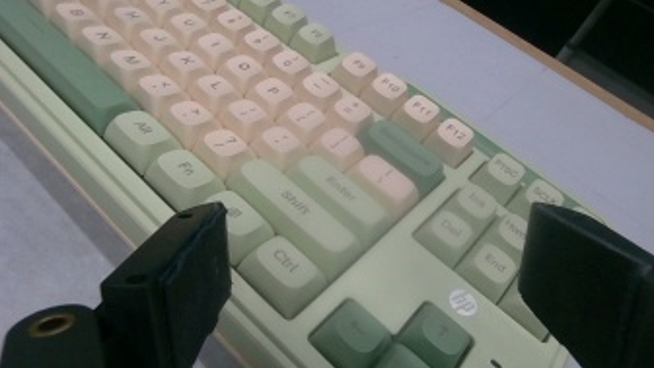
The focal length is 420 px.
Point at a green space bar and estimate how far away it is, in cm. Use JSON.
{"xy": [80, 82], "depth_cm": 15.2}
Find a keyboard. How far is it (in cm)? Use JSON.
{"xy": [189, 94], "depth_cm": 16.9}
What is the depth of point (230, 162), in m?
0.15
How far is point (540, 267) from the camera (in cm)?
9.3
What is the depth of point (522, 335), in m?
0.14
